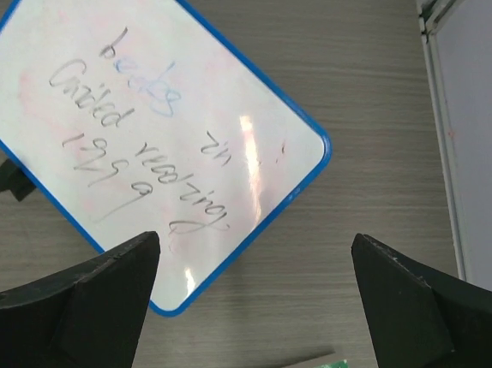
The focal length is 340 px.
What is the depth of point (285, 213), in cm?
36.4
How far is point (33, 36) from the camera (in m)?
0.29
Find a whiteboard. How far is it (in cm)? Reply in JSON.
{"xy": [134, 115], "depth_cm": 28.1}
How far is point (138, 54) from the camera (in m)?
0.28
